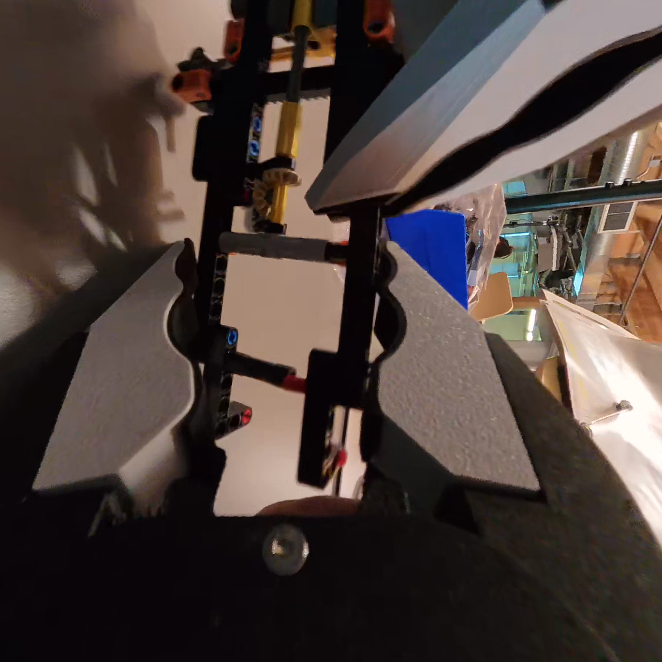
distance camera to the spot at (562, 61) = 0.077 metres
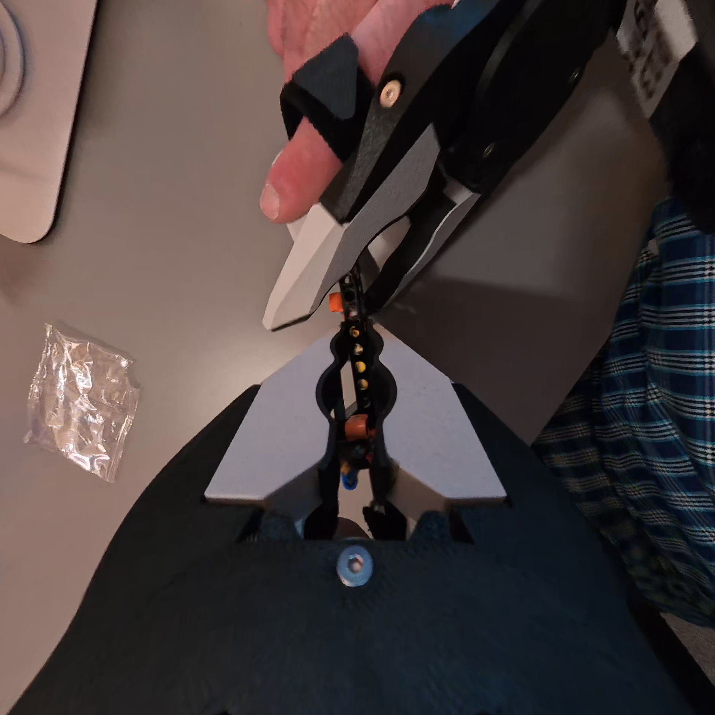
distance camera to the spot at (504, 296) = 0.196 metres
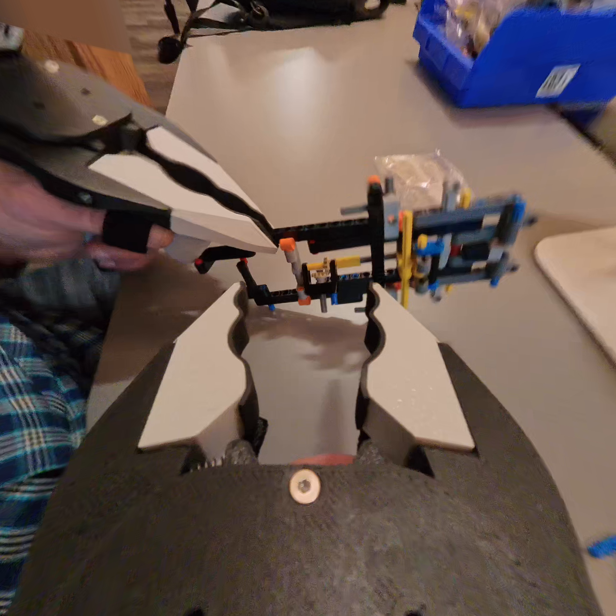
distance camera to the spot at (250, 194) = 0.290 metres
